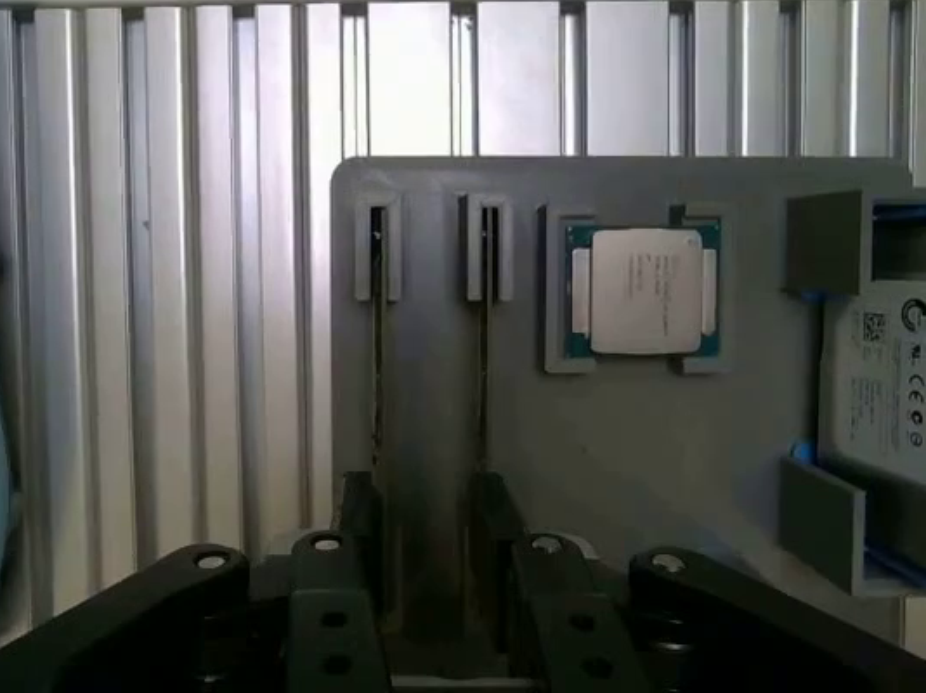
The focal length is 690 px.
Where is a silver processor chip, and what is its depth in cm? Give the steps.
Location: (645, 269)
Opposite edges: (646, 229), (646, 354)
Apparent span = 354 - 229 = 125 px
Real span ≈ 4.2 cm
Depth = focal length · real span / apparent span = 690 · 4.2 / 125 = 23.2 cm
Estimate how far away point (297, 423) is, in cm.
25.1
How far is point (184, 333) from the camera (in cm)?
25.0
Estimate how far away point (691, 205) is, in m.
0.23
